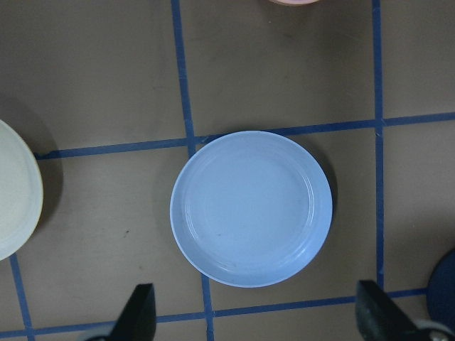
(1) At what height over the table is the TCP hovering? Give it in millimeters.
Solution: The tips are 269 millimeters up.
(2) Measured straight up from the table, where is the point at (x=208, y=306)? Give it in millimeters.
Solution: It's 0 millimeters up.
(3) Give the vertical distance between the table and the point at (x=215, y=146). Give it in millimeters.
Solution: Its height is 16 millimeters.
